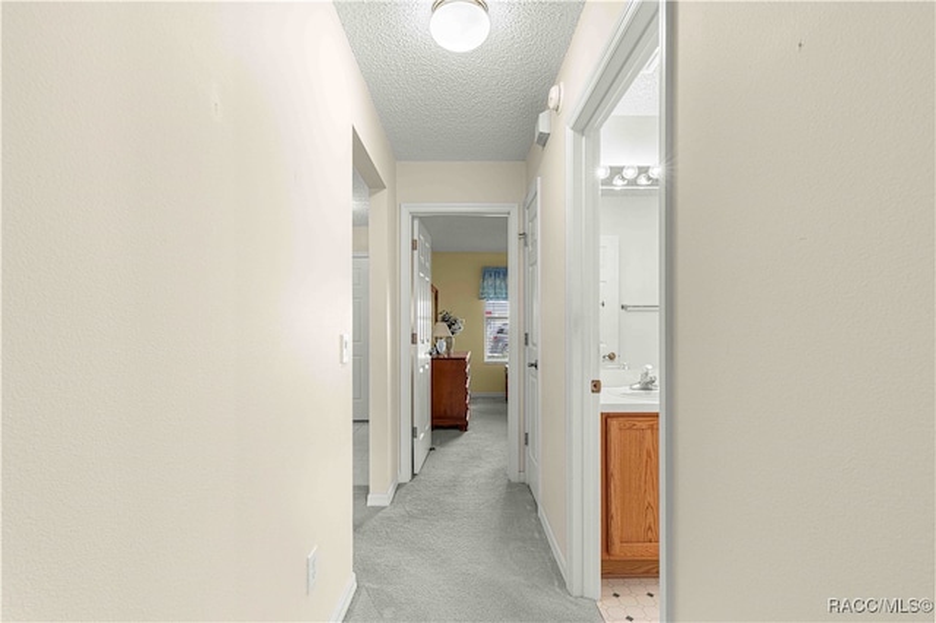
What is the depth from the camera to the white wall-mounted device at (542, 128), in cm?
256.1
